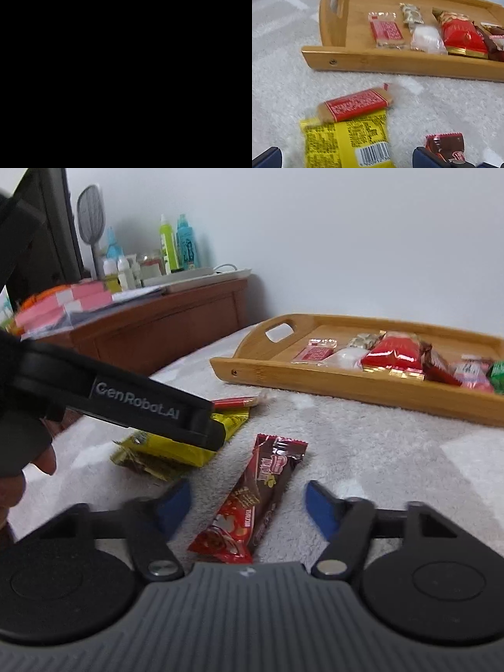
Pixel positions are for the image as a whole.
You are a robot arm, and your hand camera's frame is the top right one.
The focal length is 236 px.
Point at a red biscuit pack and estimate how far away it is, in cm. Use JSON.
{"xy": [386, 33], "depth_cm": 28.0}
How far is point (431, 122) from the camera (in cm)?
20.7
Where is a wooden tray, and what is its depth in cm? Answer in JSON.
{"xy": [428, 71], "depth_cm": 24.2}
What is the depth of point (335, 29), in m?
0.27
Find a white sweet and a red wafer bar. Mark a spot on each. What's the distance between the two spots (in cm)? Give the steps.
White sweet: pixel (427, 39), depth ≈ 25.9 cm
Red wafer bar: pixel (356, 105), depth ≈ 20.2 cm
Gap across the image ≈ 11.2 cm
Depth gap = 25.9 - 20.2 = 5.7 cm
Total distance = √(gap across the image² + depth gap²) = √(11.2² + 5.7²) = 12.6 cm
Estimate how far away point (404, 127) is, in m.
0.20
